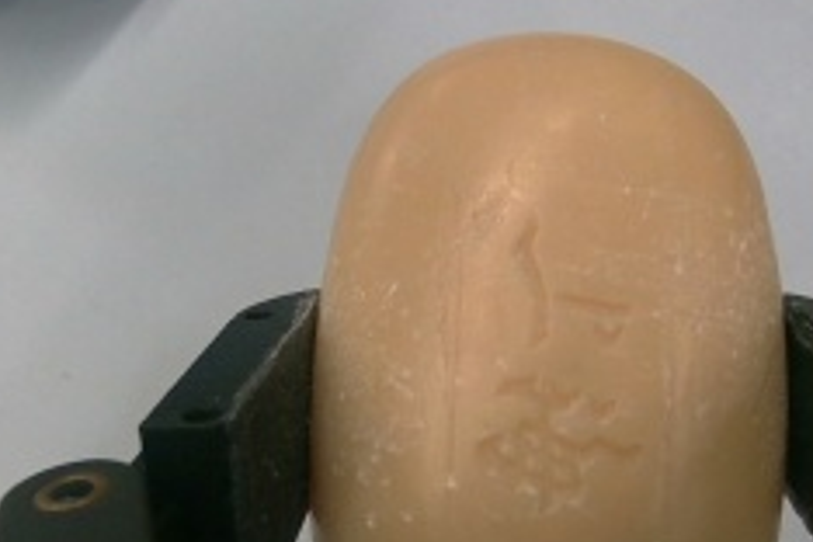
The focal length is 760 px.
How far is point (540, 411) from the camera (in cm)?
7.7
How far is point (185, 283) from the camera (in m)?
0.191
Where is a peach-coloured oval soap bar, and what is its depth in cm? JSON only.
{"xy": [550, 366], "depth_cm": 7.8}
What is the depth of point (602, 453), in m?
0.077
